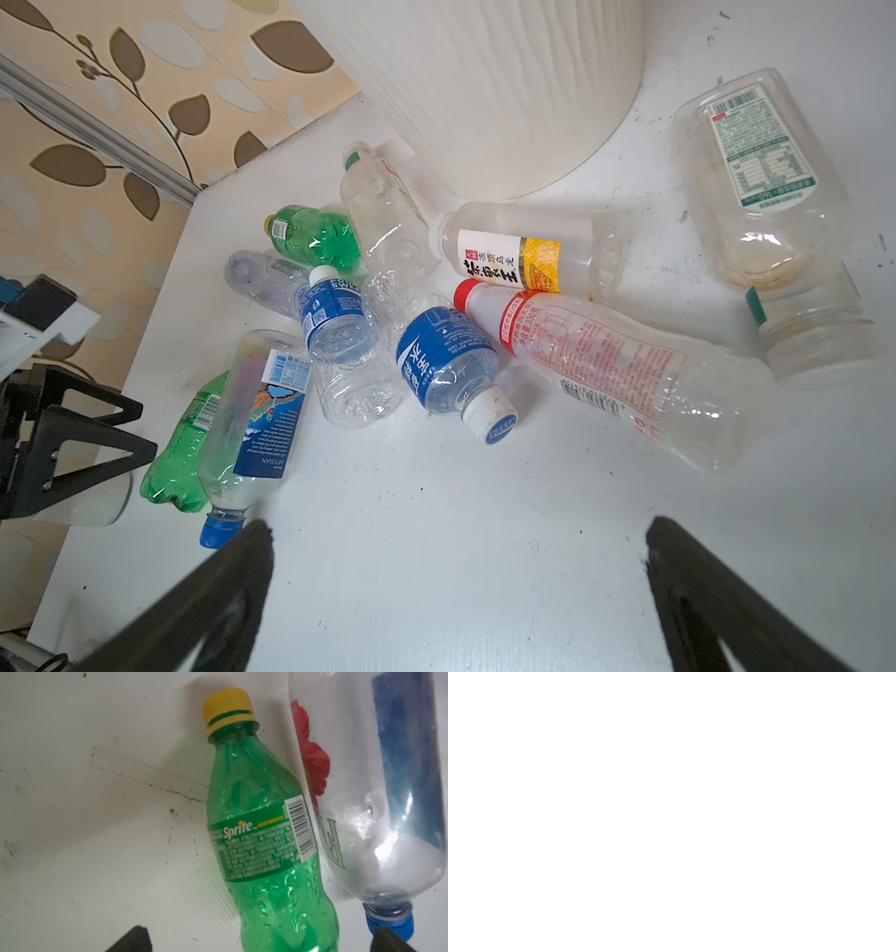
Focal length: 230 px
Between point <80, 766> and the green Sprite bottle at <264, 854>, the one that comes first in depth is the green Sprite bottle at <264, 854>.
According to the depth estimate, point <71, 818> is 17.2 centimetres from the camera.
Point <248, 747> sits 12.6 centimetres from the camera.
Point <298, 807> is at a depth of 11.5 centimetres.
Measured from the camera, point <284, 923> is 11.5 centimetres away.
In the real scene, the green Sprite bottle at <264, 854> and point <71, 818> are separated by 13.6 centimetres, point to point.
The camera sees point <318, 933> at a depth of 11.5 centimetres.
